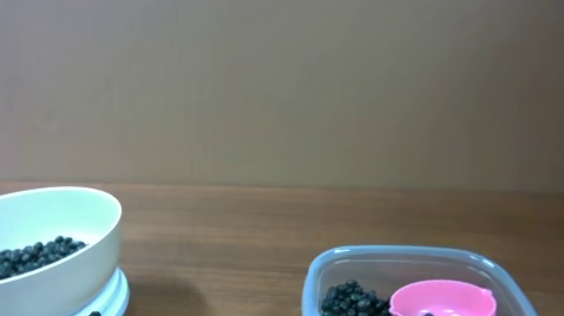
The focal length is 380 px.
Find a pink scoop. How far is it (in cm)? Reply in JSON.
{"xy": [460, 304], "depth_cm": 30.9}
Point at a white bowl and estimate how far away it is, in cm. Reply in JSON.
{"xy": [7, 307], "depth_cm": 26.2}
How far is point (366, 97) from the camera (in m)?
0.574
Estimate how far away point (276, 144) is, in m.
0.616
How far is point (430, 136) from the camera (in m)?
0.591
